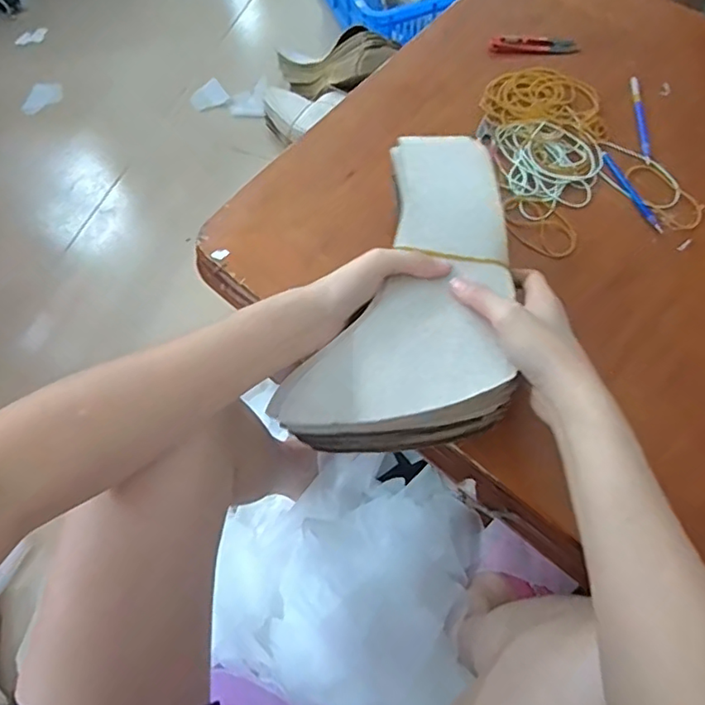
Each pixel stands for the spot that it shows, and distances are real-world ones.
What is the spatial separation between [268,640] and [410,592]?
0.201 meters

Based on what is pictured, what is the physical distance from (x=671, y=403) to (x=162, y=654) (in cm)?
46.2

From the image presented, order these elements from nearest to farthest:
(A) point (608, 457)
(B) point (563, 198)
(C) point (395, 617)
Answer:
1. (A) point (608, 457)
2. (B) point (563, 198)
3. (C) point (395, 617)

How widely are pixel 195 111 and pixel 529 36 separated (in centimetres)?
79.1

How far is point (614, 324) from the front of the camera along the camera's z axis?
506mm

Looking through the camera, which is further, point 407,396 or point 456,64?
point 456,64

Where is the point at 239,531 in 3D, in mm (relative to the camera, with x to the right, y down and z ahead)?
(-152, 239, 774)

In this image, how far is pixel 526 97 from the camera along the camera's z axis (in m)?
0.614

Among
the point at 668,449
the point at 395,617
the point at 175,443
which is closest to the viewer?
the point at 175,443

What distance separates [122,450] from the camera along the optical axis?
0.346 m

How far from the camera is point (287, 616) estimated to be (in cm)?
70.8

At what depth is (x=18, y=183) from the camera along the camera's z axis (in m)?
1.182

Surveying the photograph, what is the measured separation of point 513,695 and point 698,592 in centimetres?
14.1

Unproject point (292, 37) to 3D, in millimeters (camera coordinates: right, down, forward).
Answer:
(-156, -818, 1432)

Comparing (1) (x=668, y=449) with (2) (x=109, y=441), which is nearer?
(2) (x=109, y=441)

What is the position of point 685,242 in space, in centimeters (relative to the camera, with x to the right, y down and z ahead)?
(31.8, -10.5, 53.7)

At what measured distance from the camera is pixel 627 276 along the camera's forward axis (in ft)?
1.733

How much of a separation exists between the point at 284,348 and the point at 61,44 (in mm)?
1337

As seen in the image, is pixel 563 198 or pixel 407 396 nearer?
pixel 407 396

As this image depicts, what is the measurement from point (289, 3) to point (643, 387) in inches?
52.50

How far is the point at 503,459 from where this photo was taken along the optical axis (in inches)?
23.36

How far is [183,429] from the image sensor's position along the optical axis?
0.377 meters

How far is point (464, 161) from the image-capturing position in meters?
0.461
